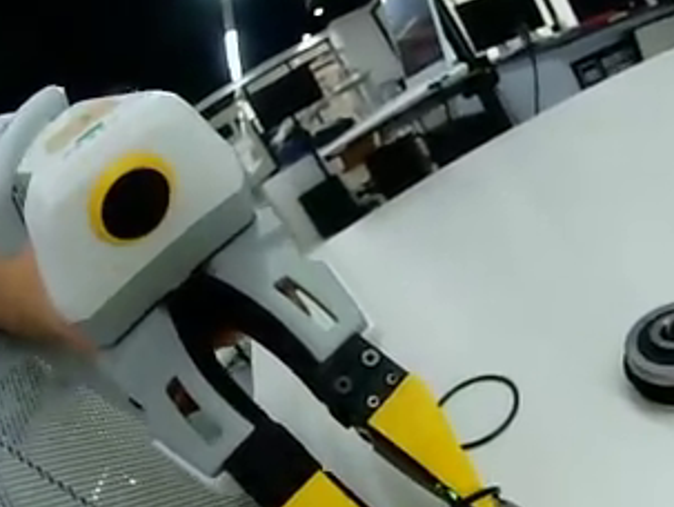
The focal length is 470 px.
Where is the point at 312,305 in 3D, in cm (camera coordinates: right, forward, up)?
(-0.8, 15.1, -1.7)

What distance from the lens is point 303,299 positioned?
0.15 meters

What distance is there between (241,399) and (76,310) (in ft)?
0.19

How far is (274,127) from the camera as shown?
3.63 metres

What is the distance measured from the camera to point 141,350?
0.14 m

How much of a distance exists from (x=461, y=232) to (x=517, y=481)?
0.26 meters

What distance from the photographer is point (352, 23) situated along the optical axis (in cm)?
484.2

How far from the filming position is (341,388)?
0.442 ft

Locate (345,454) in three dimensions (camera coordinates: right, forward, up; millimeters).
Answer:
(2, 217, -98)

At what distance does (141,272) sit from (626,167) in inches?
13.81

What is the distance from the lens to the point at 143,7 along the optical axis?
3.15m

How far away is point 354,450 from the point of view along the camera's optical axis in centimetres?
21.7

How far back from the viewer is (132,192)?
0.393 ft

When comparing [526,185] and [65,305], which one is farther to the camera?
[526,185]

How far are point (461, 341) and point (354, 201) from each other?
3362 mm

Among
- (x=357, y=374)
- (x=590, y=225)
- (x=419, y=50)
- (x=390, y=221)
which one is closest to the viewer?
(x=357, y=374)

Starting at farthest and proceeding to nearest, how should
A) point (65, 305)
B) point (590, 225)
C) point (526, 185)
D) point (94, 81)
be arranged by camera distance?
point (94, 81)
point (526, 185)
point (590, 225)
point (65, 305)

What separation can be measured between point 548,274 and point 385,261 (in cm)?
18.4

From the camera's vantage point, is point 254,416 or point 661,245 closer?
point 254,416

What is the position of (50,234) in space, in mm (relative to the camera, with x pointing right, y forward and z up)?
(-78, 110, 7)

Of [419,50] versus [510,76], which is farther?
[510,76]

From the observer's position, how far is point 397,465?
0.13 metres

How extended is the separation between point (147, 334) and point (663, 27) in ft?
7.77
